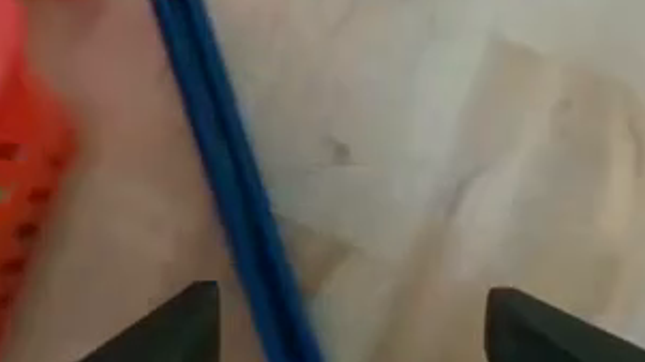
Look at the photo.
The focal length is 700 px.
1. What's the depth of point (24,170) in this frame? Answer in a sentence.
I'd say 4.3 in.
2. What's the range from the camera to point (352,198)? Answer in a sentence.
The depth is 5.0 in.
3. Estimate depth: point (545,210). Tell me briefly.
About 4.9 in.
4. Are the camera and point (301,305) more than 10 in apart? True or false?
false
5. From point (545,210), how far is point (412,3)? Tell me briefly.
Just about 1.8 in.
6. Compute the depth of point (562,273) in camera coordinates. Tell me briefly.
4.9 in.
7. How much distance separates the camera from point (412,3)? Tell me briefly.
Estimated at 5.2 in.
8. how far is it point (301,305) to point (275,110)
Tell me briefly.
Around 1.4 in, point to point.
